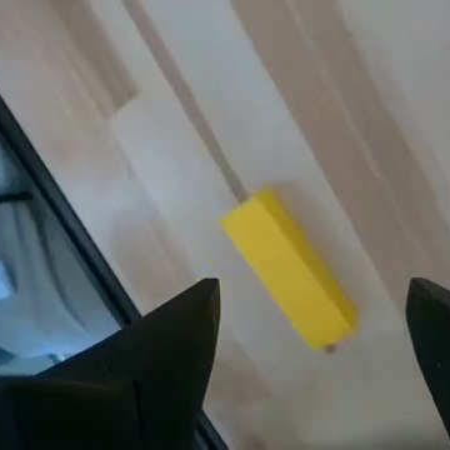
**From the camera's angle, does the black frame rail located at (50, 190) head right if it's pushed away from the small yellow bar located at (288, 286)? Format: JSON**
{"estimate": "no"}

**Would the small yellow bar located at (288, 286) have to move leftward in the image to sit directly above or below the black frame rail located at (50, 190)? Format: JSON**
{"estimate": "yes"}

